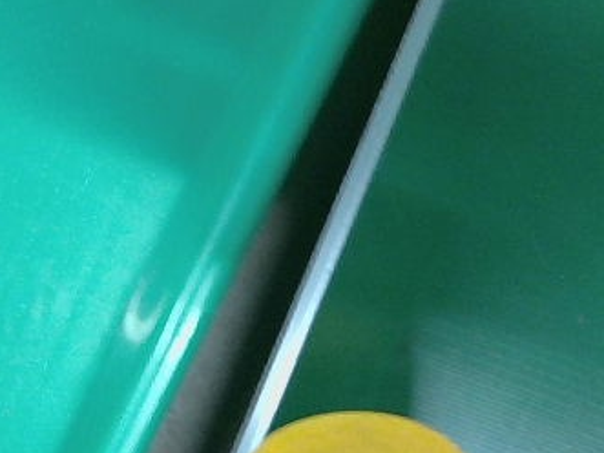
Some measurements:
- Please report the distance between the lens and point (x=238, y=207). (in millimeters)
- 202 mm from the camera.
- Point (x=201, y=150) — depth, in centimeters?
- 22.5 cm or so.
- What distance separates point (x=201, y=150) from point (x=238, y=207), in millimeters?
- ~30 mm
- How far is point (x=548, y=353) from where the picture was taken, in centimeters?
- Maybe 17.1 cm.
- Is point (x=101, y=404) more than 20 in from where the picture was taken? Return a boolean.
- false
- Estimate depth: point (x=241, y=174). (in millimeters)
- Approximately 202 mm.
